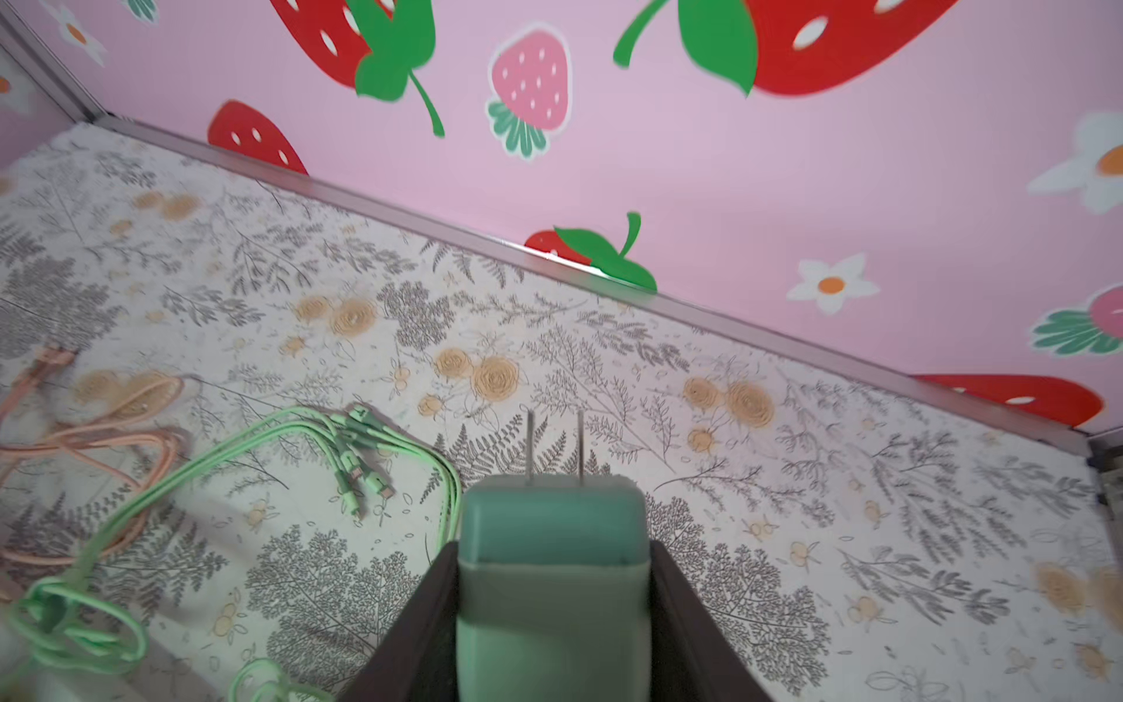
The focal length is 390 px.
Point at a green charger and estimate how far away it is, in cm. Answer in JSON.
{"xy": [555, 551], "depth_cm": 7.8}
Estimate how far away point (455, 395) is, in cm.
32.9
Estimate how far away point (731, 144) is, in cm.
27.8
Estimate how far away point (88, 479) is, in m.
0.290
